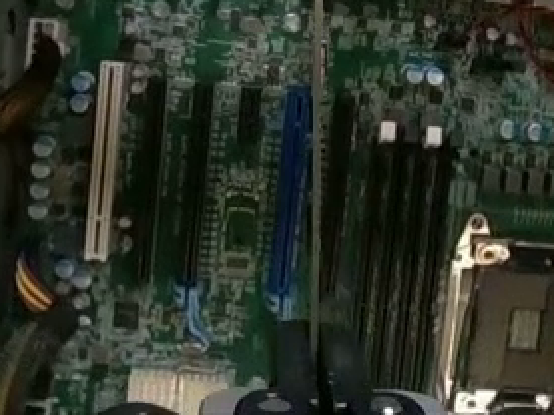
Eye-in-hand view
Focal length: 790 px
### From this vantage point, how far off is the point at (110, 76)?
330 millimetres

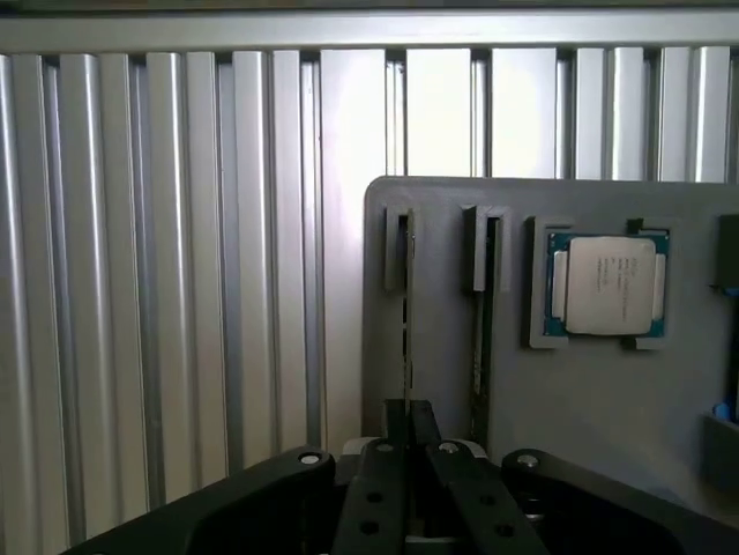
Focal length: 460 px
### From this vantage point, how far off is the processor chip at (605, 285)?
194 millimetres

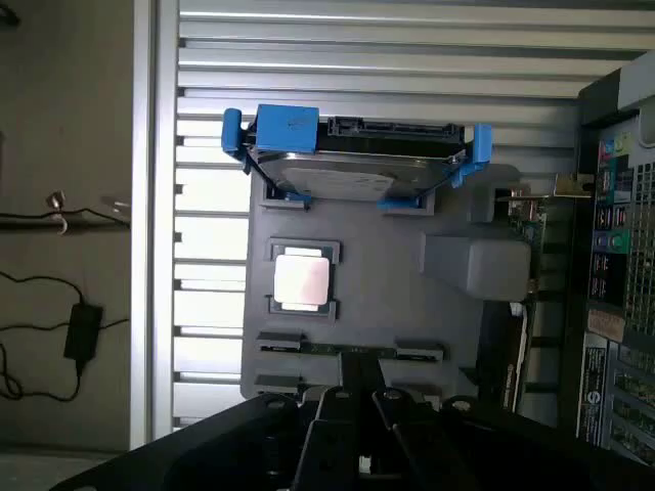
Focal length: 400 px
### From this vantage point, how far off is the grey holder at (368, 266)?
327 millimetres

